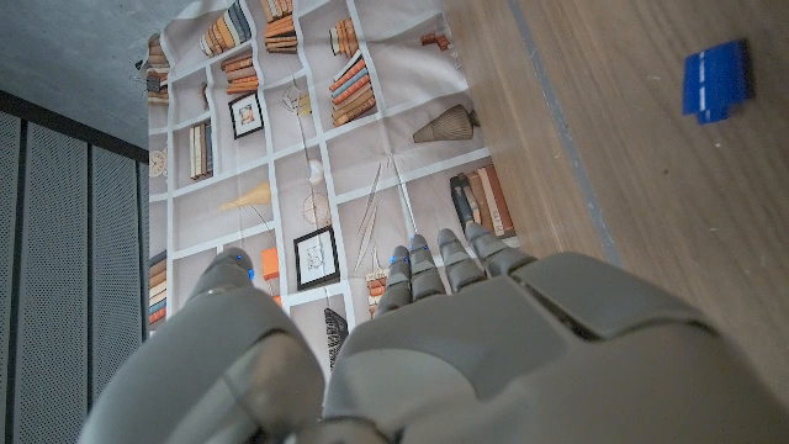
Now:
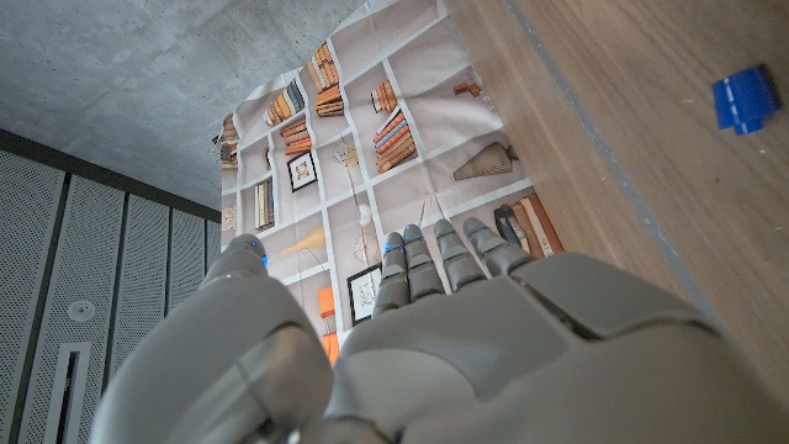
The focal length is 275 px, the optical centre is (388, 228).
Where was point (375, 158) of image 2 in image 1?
[330, 109]
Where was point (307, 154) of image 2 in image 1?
[253, 96]
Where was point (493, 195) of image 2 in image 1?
[451, 162]
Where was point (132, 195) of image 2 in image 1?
[32, 124]
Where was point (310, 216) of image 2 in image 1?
[254, 168]
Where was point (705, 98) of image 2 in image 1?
[673, 75]
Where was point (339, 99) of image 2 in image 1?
[292, 33]
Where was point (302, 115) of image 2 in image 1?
[248, 47]
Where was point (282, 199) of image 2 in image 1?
[223, 146]
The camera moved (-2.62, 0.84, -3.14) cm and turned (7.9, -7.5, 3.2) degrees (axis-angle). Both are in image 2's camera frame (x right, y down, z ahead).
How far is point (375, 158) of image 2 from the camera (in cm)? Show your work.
Match in image 1: (330, 109)
Lens distortion: small, but non-square pixels can throw off triangulation
Depth by eye: about 72.7 cm
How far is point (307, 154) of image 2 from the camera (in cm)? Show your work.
Match in image 1: (253, 96)
Lens distortion: small, but non-square pixels can throw off triangulation
Depth by eye: about 84.3 cm
